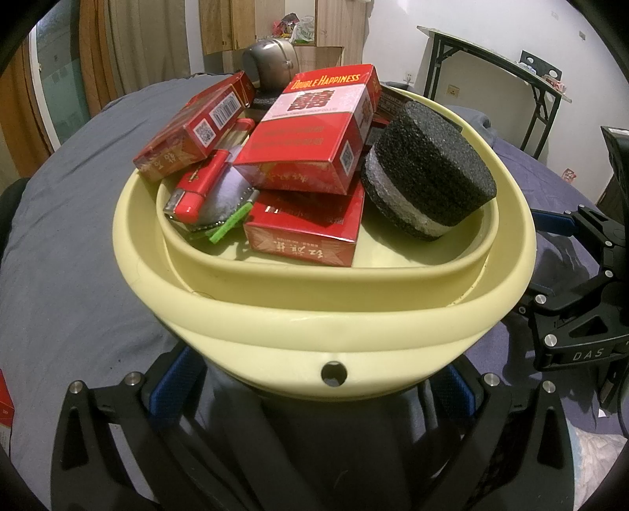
Q1. What's the distance to the surface at x=194, y=68 from the camera position?
A1. 1.30 meters.

Q2. What depth does the camera see the surface at x=482, y=358 at?
A2. 0.11 meters.

Q3. How far is the surface at x=468, y=92 from where the picture was taken?
A3. 1.25 meters.

Q4. Depth order question: does the surface at x=492, y=348 come after the surface at x=380, y=78 going away from the camera?
A4. No.

Q5. depth from camera for the surface at x=448, y=72
A5. 1.22 meters.

Q6. From where this photo was taken, how far away is the surface at x=355, y=59?
A6. 1.32 meters.

Q7. Estimate the true distance between the surface at x=355, y=59 and the surface at x=380, y=78.
A7. 0.30 meters.

